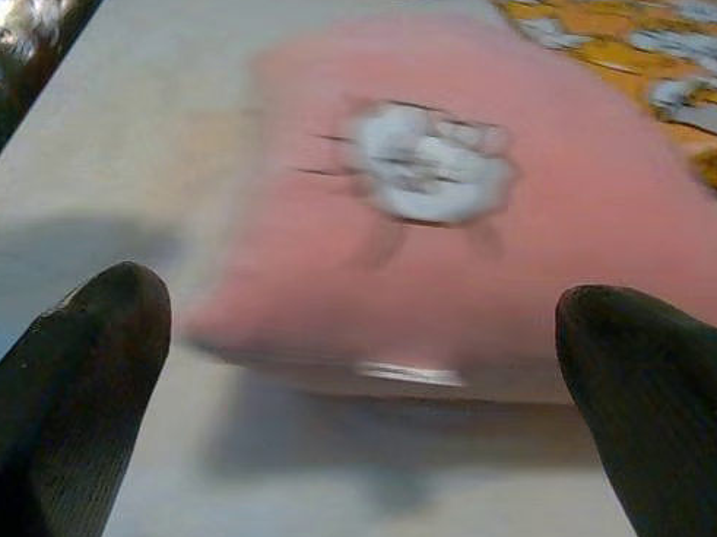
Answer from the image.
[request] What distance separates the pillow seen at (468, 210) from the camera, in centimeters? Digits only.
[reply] 25.9
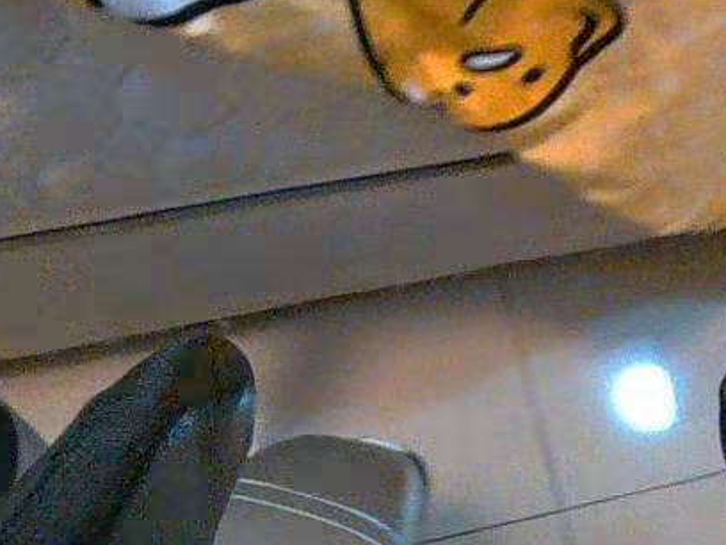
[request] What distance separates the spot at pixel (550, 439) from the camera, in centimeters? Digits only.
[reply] 71.2
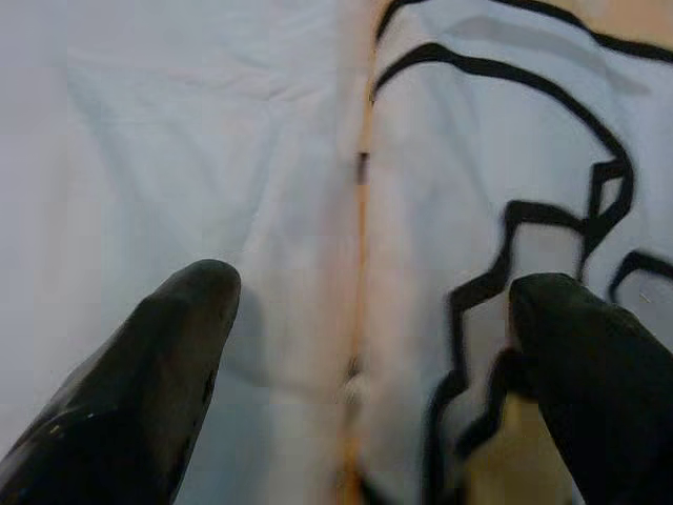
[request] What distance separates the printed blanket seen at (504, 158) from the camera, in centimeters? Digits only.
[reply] 11.8
